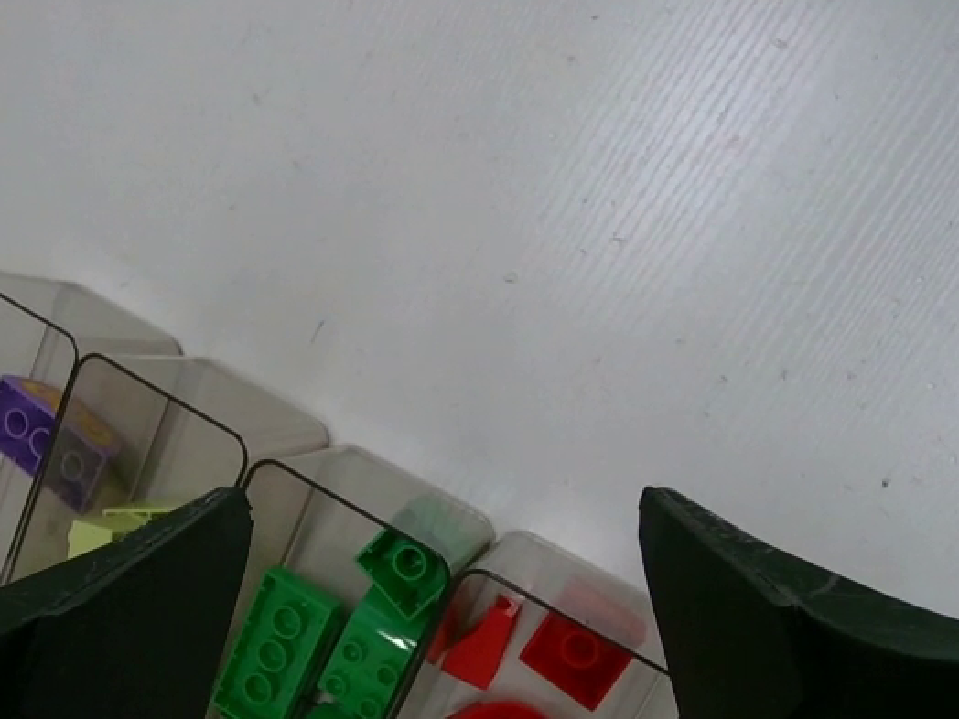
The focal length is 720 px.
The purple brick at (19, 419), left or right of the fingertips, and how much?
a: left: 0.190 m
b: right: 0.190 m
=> a
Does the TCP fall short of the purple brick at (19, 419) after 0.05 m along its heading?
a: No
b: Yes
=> b
